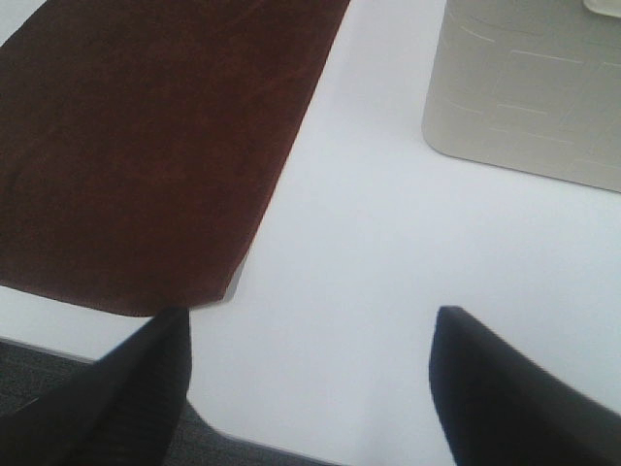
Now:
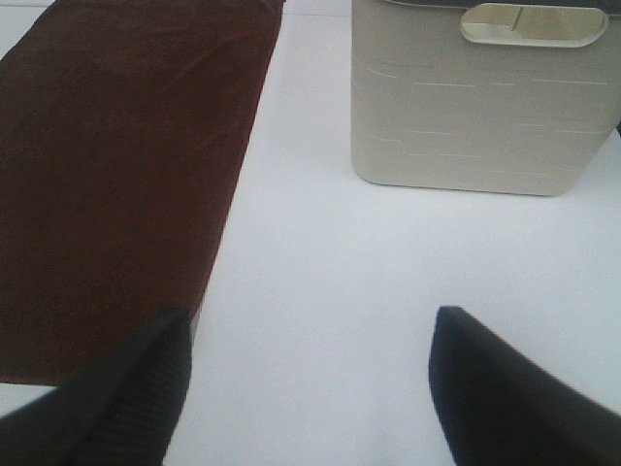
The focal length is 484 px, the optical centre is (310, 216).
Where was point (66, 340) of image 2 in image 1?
[112, 268]
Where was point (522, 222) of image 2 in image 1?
[601, 220]
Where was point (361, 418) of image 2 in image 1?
[391, 397]
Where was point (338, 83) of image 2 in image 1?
[420, 35]
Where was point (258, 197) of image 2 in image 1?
[317, 151]
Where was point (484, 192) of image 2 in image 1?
[564, 180]
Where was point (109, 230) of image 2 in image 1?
[164, 164]
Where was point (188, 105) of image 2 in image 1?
[258, 42]
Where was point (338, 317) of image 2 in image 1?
[382, 291]
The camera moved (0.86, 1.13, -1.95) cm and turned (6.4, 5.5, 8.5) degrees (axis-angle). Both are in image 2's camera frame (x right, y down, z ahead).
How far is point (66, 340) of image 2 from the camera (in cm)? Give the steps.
In image 1: (112, 268)
Lens distortion: small
Without the rotation = (112, 268) rotated by (-6.4, -5.5, -8.5) degrees = (65, 362)
Shift in y = 362 - 340 = 22 px
Pixels from centre = 362 - 216 = 146 px
Depth = (focal length * move down - pixels from centre * move ahead) / shift = (484 * 1.13 - 146 * (-1.95)) / 22 = (546.92 - (-284.7)) / 22 = 831.62 / 22 = 37.8 cm
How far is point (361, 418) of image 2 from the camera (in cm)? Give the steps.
In image 1: (391, 397)
Lens distortion: small
Without the rotation = (391, 397) rotated by (-6.4, -5.5, -8.5) degrees = (377, 447)
Shift in y = 447 - 418 = 29 px
Pixels from centre = 447 - 216 = 231 px
Depth = (focal length * move down - pixels from centre * move ahead) / shift = (484 * 1.13 - 231 * (-1.95)) / 29 = (546.92 - (-450.45)) / 29 = 997.37 / 29 = 34.4 cm
